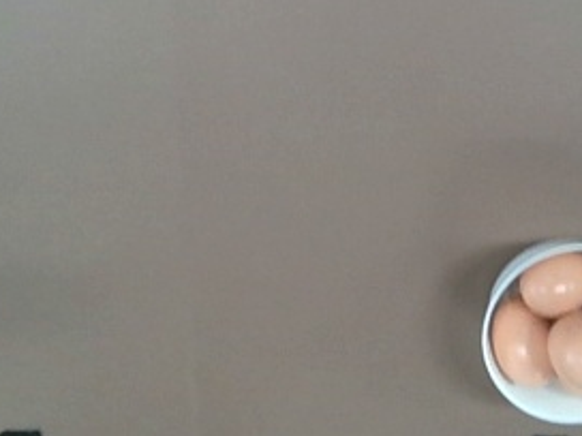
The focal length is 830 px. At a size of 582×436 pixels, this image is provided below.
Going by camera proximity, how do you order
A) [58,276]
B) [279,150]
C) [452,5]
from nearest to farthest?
1. [452,5]
2. [279,150]
3. [58,276]

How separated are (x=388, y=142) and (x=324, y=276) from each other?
10.0 cm

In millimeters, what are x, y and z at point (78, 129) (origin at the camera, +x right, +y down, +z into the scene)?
(-135, -57, 534)

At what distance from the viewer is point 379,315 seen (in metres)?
0.557

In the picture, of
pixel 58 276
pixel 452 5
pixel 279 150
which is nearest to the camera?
pixel 452 5

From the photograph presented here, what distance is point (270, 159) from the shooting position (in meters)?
0.530

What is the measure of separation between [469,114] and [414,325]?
14.7 cm

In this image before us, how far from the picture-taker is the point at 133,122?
53.0 cm

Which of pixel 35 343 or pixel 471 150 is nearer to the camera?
pixel 471 150

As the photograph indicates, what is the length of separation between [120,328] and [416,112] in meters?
0.245

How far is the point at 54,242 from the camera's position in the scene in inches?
22.00

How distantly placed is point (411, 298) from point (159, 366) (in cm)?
17.8

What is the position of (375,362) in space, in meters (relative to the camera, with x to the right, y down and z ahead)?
(0.058, 0.097, 0.567)

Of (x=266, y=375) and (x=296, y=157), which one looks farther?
(x=266, y=375)

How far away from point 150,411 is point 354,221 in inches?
7.73

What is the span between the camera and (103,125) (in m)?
0.532

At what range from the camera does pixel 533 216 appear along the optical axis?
0.528m

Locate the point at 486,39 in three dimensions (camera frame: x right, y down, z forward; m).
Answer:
(0.121, -0.110, 0.497)

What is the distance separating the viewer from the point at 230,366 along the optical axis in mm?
576

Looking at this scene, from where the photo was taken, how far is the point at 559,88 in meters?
0.503

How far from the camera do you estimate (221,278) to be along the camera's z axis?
0.557 metres

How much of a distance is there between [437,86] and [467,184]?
67 millimetres

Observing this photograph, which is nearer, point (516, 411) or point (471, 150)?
point (471, 150)
